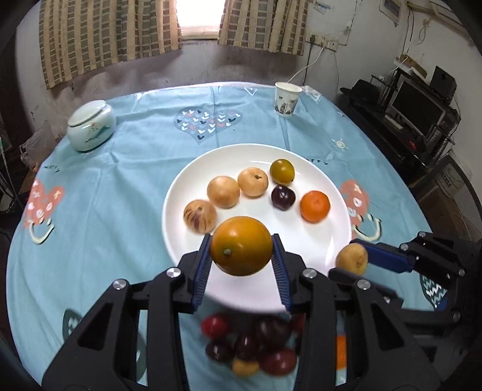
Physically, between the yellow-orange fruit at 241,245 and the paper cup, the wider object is the paper cup.
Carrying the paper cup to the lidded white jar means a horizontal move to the left in the frame.
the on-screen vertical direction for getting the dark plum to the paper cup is up
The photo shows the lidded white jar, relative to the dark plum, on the left.
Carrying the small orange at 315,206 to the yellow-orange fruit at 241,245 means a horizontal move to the left in the frame.
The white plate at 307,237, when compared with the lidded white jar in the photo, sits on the right.
